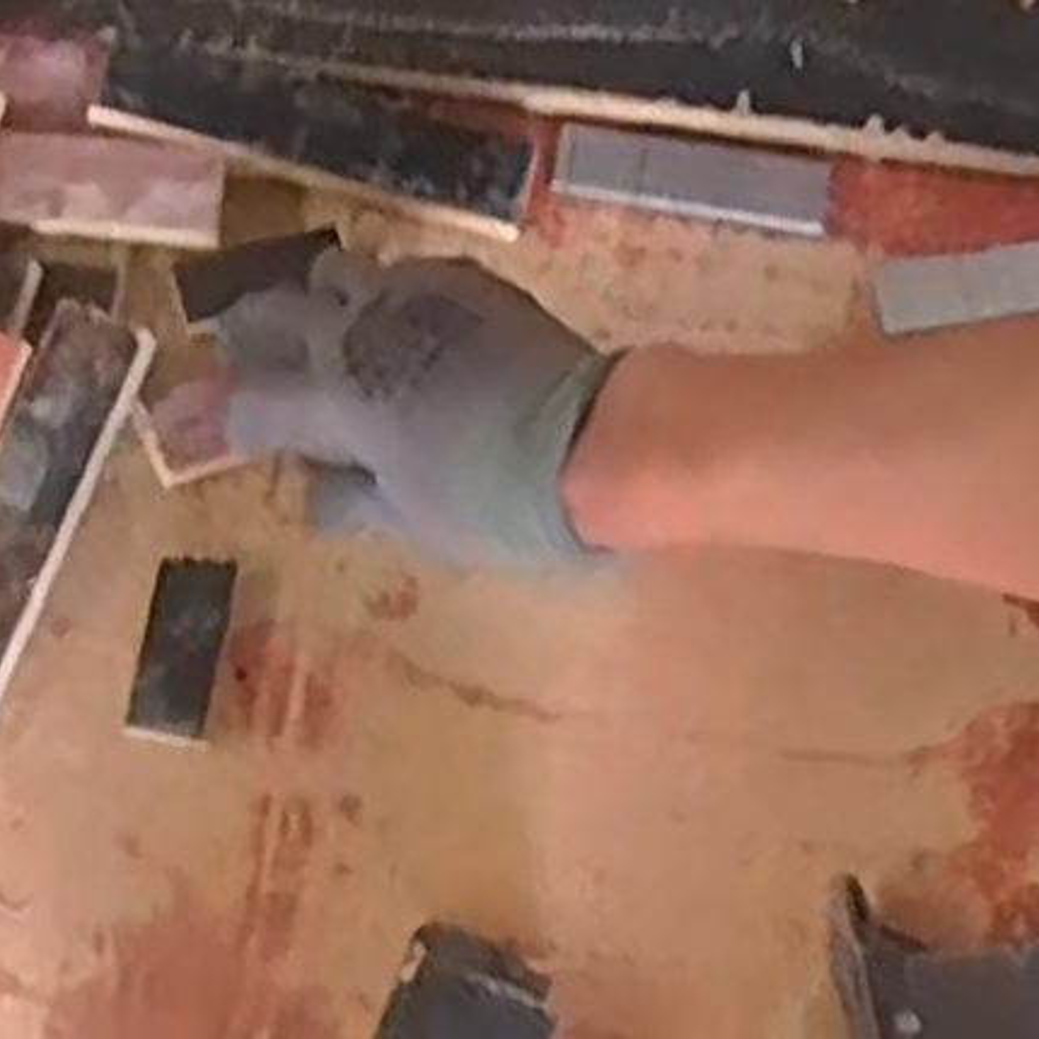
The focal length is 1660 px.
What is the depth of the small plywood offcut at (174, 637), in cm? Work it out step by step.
Opposite edges: (201, 558), (161, 738)
Real size ≈ 6.4 cm
Apparent size = √((201 - 161)² + (738 - 558)²) = 184 px
Depth = focal length × real size / apparent size = 1660 × 6.4 / 184 = 57.7 cm
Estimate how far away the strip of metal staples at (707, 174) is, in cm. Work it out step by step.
Opposite edges: (555, 156), (827, 201)
Real size ≈ 10.4 cm
Apparent size = √((827 - 555)² + (201 - 156)²) = 276 px
Depth = focal length × real size / apparent size = 1660 × 10.4 / 276 = 62.6 cm
